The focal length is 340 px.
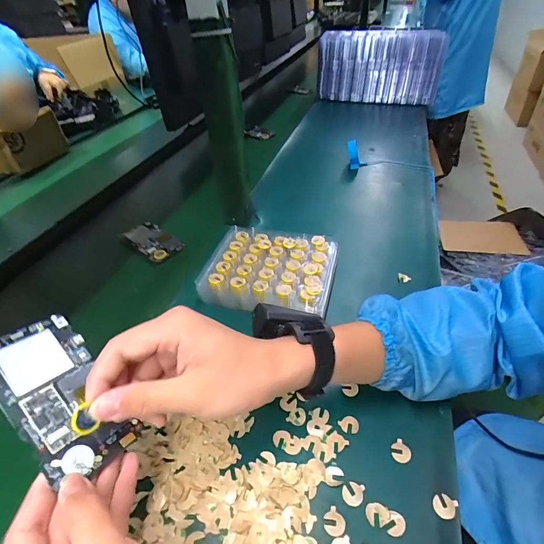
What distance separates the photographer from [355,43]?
3.619 ft

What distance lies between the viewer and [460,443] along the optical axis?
50.9cm

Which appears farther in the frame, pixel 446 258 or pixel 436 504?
pixel 446 258

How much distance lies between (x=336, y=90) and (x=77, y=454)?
1.253 metres

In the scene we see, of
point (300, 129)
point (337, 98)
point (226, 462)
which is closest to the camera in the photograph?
point (226, 462)

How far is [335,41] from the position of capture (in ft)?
3.515

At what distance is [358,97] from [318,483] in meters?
1.222

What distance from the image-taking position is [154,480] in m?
0.313

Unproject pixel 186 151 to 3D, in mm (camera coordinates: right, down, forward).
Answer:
(-207, -290, 827)

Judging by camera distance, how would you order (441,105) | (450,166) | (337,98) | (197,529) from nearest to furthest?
(197,529) → (337,98) → (441,105) → (450,166)

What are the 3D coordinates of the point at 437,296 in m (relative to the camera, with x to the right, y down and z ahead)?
(0.175, 0.026, 0.363)

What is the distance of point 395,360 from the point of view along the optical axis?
1.033 feet

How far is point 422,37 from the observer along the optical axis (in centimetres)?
124.4

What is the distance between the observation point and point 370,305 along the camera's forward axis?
35.7cm

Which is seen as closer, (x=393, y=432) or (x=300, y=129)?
(x=393, y=432)

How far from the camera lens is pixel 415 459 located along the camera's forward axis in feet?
1.040

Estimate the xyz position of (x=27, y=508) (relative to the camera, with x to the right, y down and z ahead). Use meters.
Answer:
(-0.150, 0.145, 0.210)

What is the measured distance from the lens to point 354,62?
114.6 centimetres

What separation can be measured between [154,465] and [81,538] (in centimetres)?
12.7

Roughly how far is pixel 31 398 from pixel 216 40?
0.404m

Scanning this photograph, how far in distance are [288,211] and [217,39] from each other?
1.200ft

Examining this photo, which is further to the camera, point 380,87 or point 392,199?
point 380,87

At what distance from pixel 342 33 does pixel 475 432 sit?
117.5cm
